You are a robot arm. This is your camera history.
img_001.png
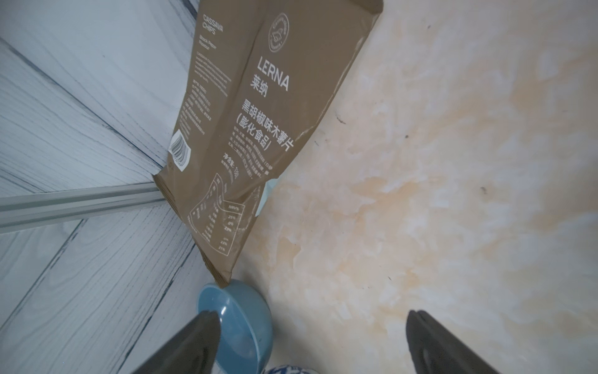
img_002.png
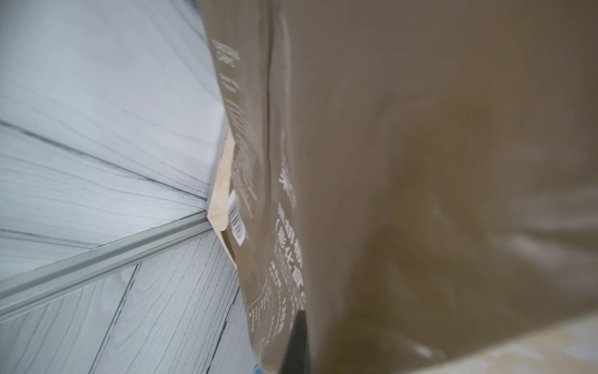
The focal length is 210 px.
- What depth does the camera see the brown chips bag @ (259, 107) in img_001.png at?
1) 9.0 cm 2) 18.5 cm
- 2
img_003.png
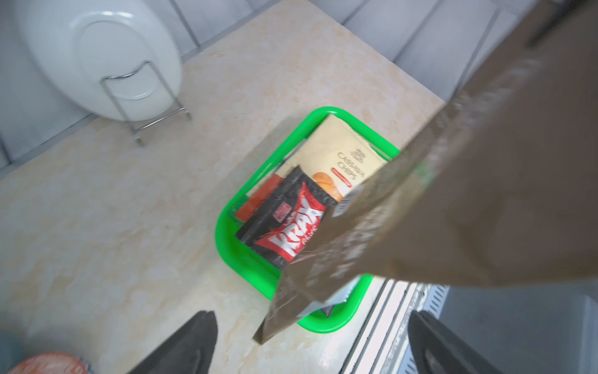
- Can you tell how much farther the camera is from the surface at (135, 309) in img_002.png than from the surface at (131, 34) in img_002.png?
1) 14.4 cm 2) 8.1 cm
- 1
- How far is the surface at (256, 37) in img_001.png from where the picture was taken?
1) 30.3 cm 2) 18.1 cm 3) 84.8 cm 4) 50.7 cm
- 2
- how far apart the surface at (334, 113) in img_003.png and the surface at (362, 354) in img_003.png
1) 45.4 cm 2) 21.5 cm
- 1
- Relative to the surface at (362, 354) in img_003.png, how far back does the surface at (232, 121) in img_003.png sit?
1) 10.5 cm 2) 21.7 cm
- 1
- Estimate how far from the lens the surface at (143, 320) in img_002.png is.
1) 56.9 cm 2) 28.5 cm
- 2
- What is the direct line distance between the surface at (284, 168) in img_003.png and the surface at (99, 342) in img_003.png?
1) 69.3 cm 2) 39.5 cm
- 2
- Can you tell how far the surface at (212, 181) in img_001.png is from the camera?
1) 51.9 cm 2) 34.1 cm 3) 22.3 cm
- 3
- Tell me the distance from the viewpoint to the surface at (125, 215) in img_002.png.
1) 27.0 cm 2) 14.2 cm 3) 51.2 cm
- 1
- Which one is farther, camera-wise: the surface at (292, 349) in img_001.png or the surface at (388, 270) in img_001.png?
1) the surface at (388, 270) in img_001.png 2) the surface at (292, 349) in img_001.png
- 2
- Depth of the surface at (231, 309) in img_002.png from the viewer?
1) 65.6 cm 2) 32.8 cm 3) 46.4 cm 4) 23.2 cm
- 2
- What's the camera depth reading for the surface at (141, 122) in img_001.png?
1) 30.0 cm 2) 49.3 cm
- 1
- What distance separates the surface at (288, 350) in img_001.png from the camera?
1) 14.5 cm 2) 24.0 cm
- 2
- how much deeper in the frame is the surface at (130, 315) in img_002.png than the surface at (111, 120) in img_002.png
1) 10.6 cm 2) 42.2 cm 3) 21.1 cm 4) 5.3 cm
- 1
